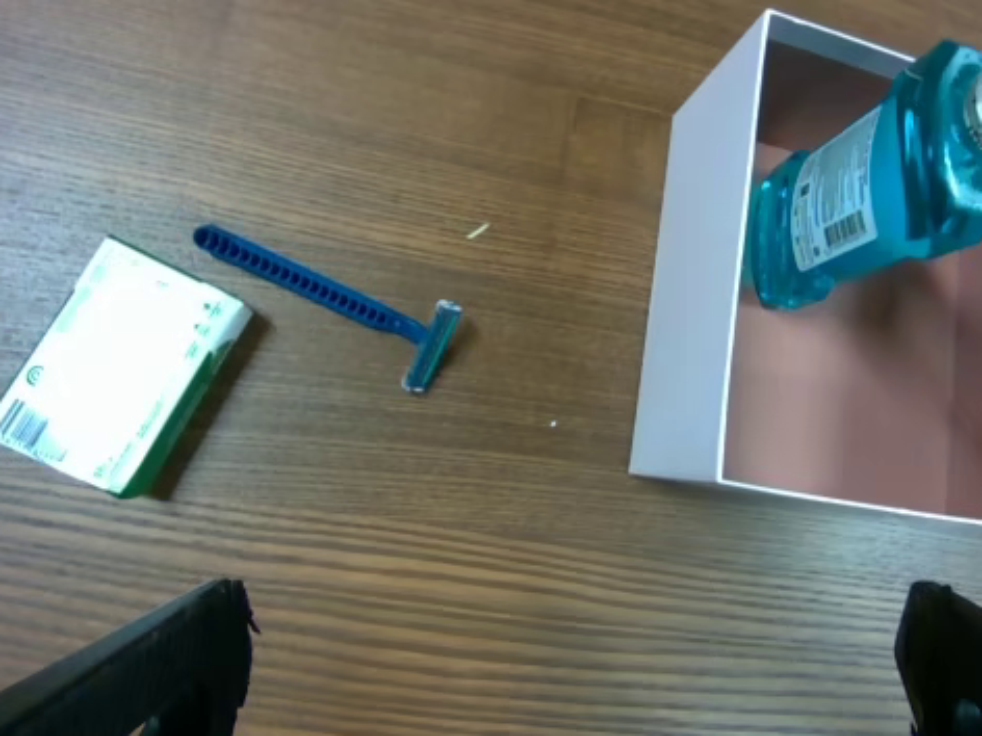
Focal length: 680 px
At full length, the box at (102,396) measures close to 8.5 centimetres.
